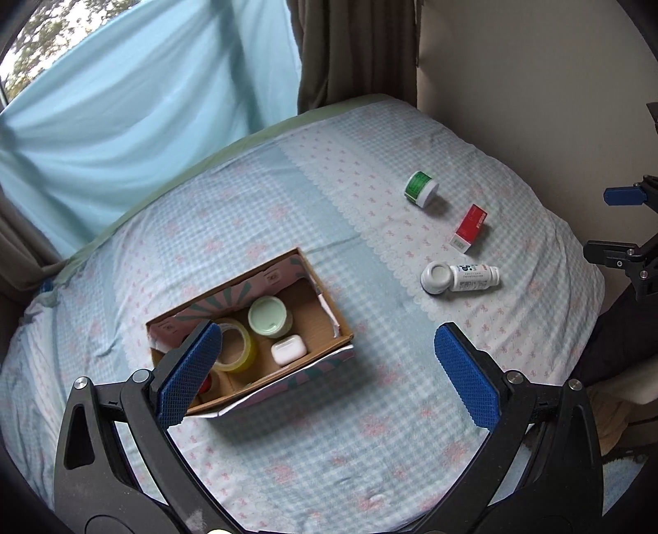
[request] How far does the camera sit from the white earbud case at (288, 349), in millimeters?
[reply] Approximately 388 mm.
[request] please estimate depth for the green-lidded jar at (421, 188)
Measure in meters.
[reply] Approximately 0.490 m.
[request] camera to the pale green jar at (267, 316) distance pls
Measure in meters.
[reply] Approximately 0.398 m.
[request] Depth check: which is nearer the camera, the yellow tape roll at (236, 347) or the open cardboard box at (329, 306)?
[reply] The open cardboard box.
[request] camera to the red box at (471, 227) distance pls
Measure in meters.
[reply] Approximately 0.457 m.
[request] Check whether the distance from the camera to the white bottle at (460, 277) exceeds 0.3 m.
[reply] Yes.
